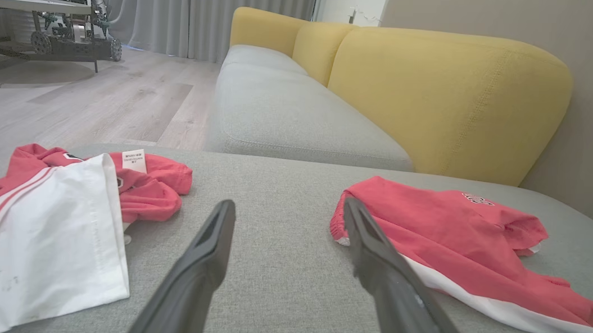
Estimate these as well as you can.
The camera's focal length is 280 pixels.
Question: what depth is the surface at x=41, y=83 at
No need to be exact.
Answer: roughly 154 centimeters

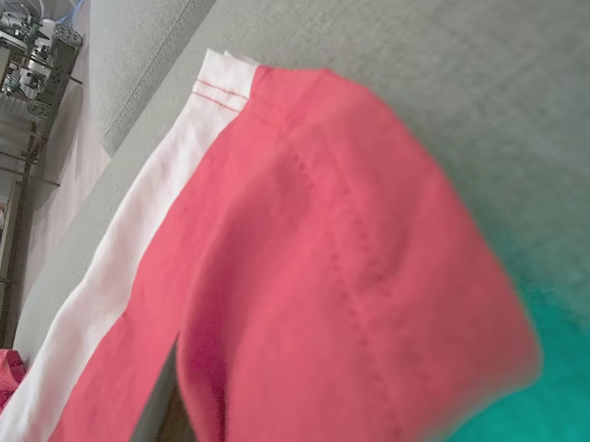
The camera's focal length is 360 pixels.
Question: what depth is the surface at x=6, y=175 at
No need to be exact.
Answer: roughly 203 centimeters

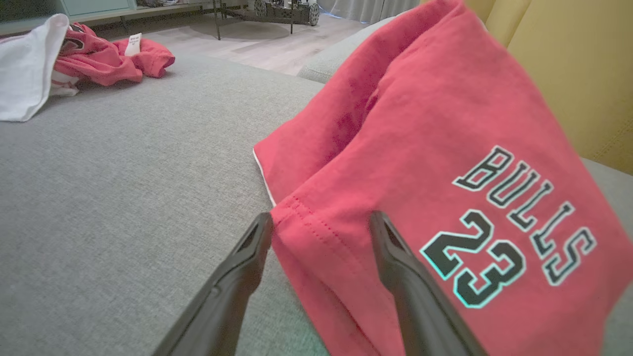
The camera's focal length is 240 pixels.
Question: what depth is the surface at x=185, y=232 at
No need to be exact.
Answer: roughly 15 centimeters

